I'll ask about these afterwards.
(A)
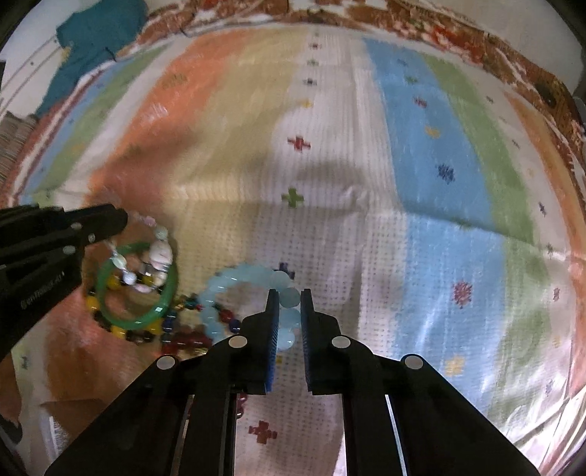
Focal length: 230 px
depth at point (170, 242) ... 167 mm
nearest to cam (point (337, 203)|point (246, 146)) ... point (337, 203)
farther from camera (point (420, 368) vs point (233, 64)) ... point (233, 64)
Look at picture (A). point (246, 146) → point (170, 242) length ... 104 mm
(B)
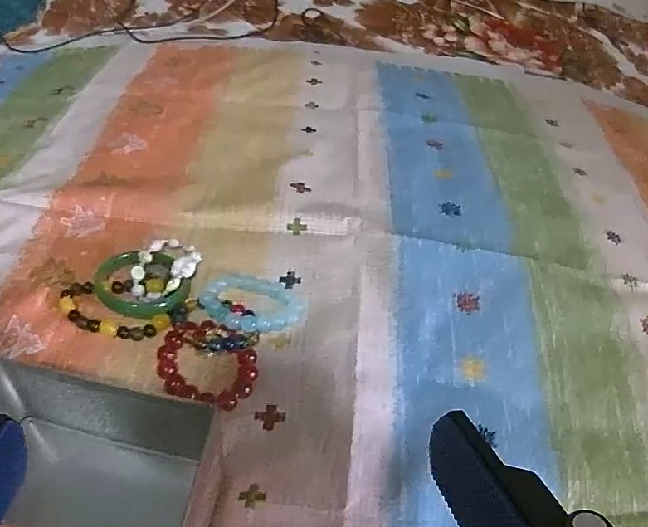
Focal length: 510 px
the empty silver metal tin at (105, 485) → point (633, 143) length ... 774 mm
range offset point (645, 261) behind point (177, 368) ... 135 mm
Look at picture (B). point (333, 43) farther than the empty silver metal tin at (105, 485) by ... 491 mm
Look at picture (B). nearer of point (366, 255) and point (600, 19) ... point (366, 255)
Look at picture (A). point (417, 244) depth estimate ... 155 mm
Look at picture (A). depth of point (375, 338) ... 137 mm
